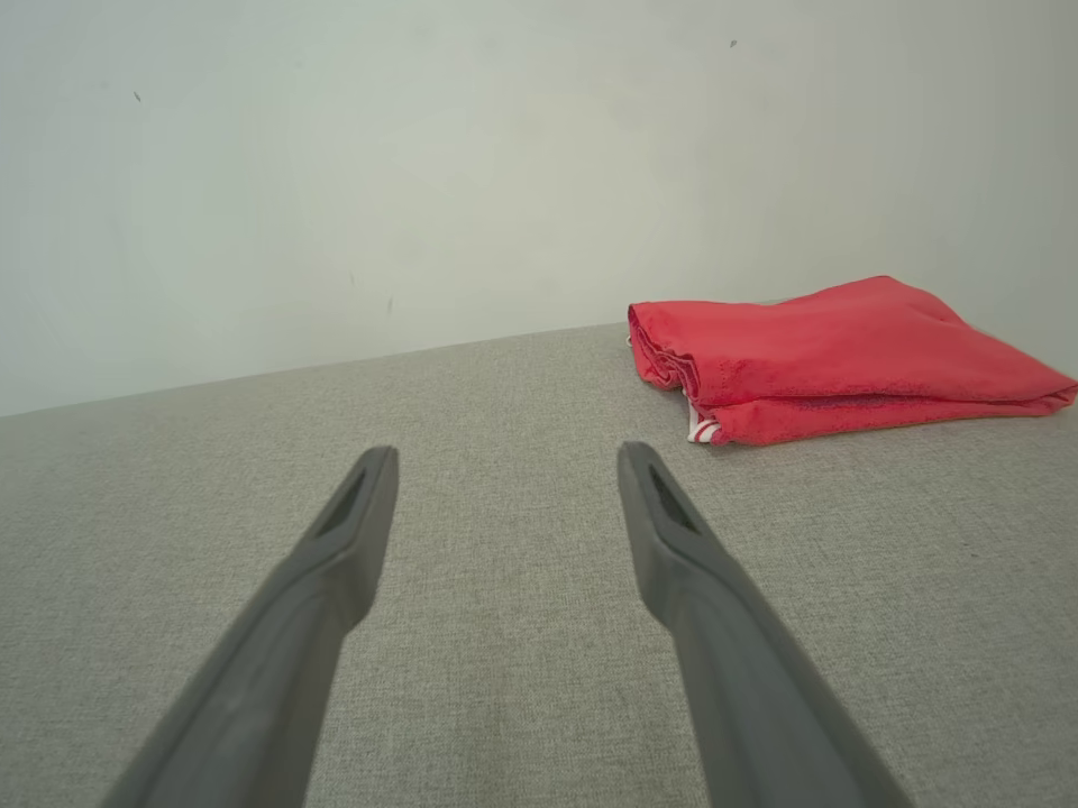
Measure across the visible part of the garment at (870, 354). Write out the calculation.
True size ≈ 20.8 cm
Edge pixels: (643, 378), (1001, 341)
Apparent size = √((1001 − 643)² + (378 − 341)²) = 360 px
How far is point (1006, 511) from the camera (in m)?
0.231
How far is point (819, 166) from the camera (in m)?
0.556
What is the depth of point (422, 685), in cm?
20.1
